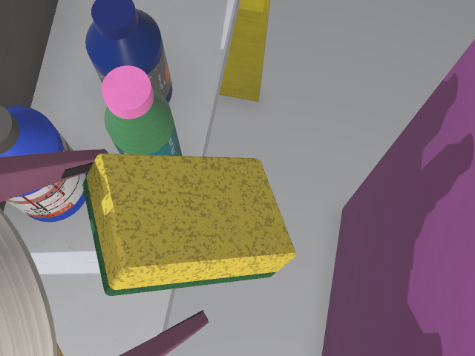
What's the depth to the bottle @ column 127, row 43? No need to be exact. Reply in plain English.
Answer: Looking through the camera, the bottle @ column 127, row 43 is about 0.39 metres away.
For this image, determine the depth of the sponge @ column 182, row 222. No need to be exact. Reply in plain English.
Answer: The estimated depth of the sponge @ column 182, row 222 from the camera is 0.26 metres.
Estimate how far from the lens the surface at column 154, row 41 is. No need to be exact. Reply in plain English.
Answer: The z-distance from the camera to the surface at column 154, row 41 is 0.41 metres.
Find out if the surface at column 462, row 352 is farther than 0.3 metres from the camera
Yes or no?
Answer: yes
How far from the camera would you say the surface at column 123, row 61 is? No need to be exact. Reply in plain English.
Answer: Along the camera's viewing axis, the surface at column 123, row 61 is 0.40 metres out.
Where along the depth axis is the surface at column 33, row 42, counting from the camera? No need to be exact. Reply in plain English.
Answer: The depth of the surface at column 33, row 42 is 0.48 metres.
